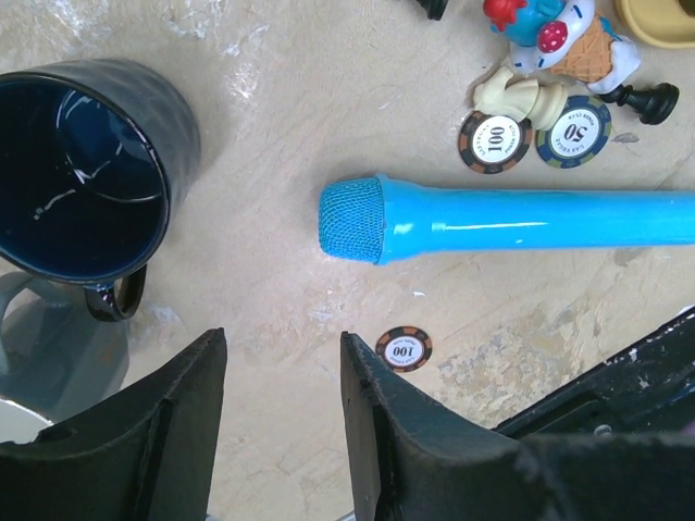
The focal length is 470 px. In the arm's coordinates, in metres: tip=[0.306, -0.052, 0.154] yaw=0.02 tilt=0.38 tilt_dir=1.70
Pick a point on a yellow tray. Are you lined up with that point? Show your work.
Yellow tray: at (667, 28)
Going straight down, the gripper lands at: (302, 196)
Offset right in the picture ≈ 0.180 m
Offset up in the picture ≈ 0.092 m
Picture right, in the arm's axes = (cos(yaw), sin(yaw)) = (cos(0.02), sin(0.02)) = (1.000, 0.020)
Picture up, in the arm's axes = (-sin(yaw), cos(yaw)) = (-0.020, 1.000)
Move = offset right * picture right + offset up * picture up = 0.180 * (1.000, 0.020) + 0.092 * (-0.020, 1.000) = (0.178, 0.096) m
Target = tip + move = (0.306, -0.052) + (0.178, 0.096) = (0.484, 0.044) m
Length of the move = sqrt(0.178^2 + 0.096^2) = 0.202 m
Lined up (within 0.02 m)? 0.202 >= 0.02, so no
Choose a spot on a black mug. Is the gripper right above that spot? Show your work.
Black mug: at (71, 145)
Going straight down, the gripper lands at: (302, 196)
Offset right in the picture ≈ -0.126 m
Offset up in the picture ≈ 0.031 m
Picture right, in the arm's axes = (cos(yaw), sin(yaw)) = (cos(0.02), sin(0.02)) = (1.000, 0.020)
Picture up, in the arm's axes = (-sin(yaw), cos(yaw)) = (-0.020, 1.000)
Move = offset right * picture right + offset up * picture up = -0.126 * (1.000, 0.020) + 0.031 * (-0.020, 1.000) = (-0.127, 0.028) m
Target = tip + move = (0.306, -0.052) + (-0.127, 0.028) = (0.179, -0.024) m
Length of the move = sqrt((-0.127)^2 + 0.028^2) = 0.130 m
Lined up (within 0.02 m)? 0.130 >= 0.02, so no
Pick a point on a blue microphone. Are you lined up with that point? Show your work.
Blue microphone: at (391, 221)
Going straight down, the gripper lands at: (302, 196)
Offset right in the picture ≈ 0.046 m
Offset up in the picture ≈ 0.003 m
Picture right, in the arm's axes = (cos(yaw), sin(yaw)) = (cos(0.02), sin(0.02)) = (1.000, 0.020)
Picture up, in the arm's axes = (-sin(yaw), cos(yaw)) = (-0.020, 1.000)
Move = offset right * picture right + offset up * picture up = 0.046 * (1.000, 0.020) + 0.003 * (-0.020, 1.000) = (0.046, 0.004) m
Target = tip + move = (0.306, -0.052) + (0.046, 0.004) = (0.352, -0.048) m
Length of the move = sqrt(0.046^2 + 0.004^2) = 0.046 m
Lined up (within 0.02 m)? 0.046 >= 0.02, so no
